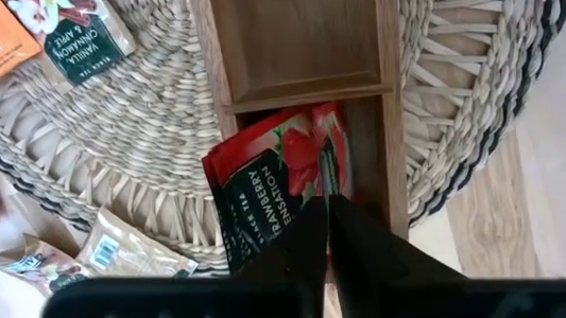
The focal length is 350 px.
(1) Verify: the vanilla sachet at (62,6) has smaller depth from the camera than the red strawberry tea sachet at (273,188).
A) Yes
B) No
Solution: B
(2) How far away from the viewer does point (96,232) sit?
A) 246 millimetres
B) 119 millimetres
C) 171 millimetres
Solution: A
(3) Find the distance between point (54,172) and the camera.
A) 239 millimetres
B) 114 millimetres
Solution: A
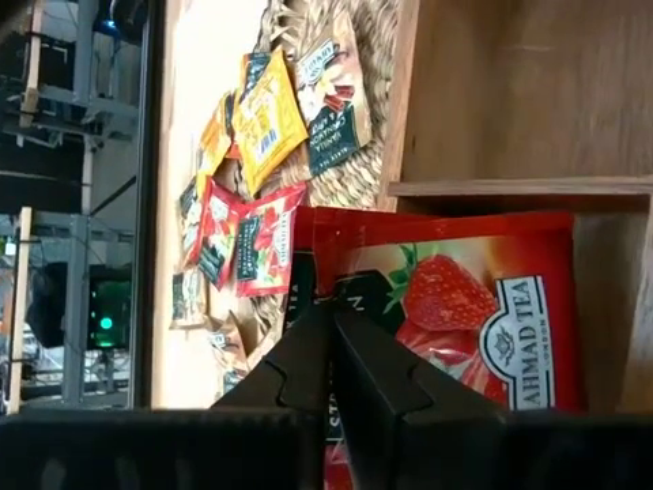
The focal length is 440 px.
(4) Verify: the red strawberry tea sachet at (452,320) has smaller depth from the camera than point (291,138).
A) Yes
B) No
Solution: A
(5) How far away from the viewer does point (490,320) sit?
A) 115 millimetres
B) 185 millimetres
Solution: A
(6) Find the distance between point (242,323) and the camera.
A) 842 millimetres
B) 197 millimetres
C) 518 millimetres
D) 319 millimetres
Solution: D
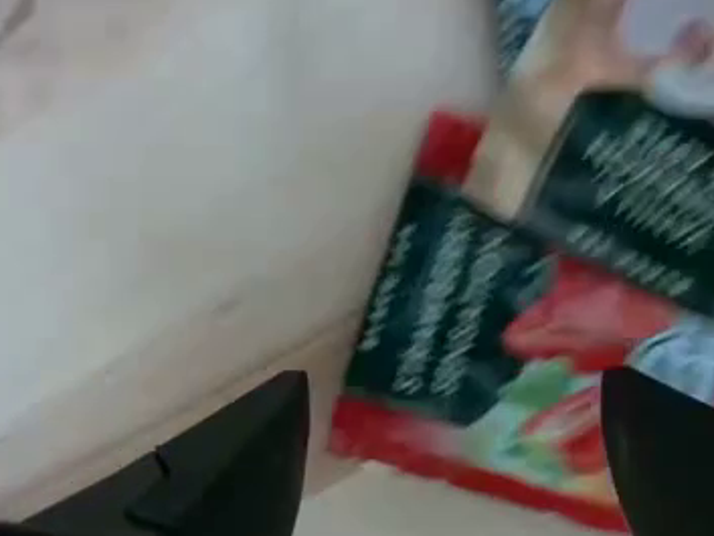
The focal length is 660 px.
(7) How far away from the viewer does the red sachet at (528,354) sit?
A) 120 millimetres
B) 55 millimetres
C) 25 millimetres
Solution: A
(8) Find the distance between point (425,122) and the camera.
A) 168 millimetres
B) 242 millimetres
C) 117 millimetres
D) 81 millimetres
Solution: C
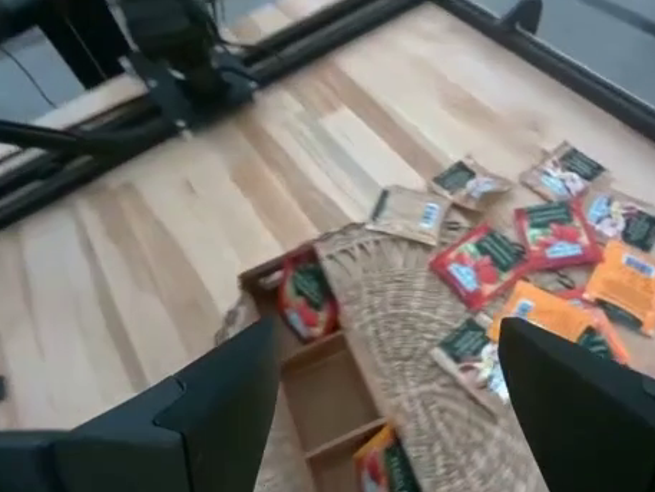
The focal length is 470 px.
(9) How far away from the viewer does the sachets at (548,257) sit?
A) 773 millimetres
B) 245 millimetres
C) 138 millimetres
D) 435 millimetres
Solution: D
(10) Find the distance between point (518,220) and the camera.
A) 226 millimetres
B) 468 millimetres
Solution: B
